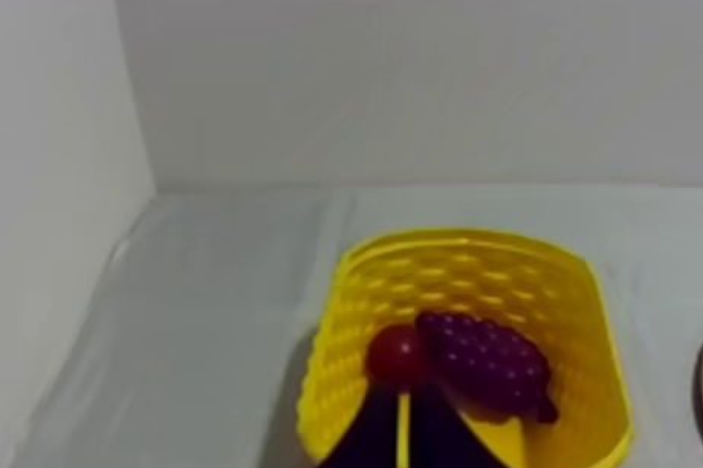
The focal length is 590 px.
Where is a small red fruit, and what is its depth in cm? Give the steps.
Location: (395, 347)
Endpoints: (367, 355), (424, 355)
Size in pixels = 424 − 367 = 57 px
Actual size ≈ 4.4 cm
Depth = focal length × actual size / size in pixels = 590 × 4.4 / 57 = 45.5 cm
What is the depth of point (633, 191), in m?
0.71
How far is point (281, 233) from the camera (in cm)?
67.2
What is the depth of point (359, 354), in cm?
45.5
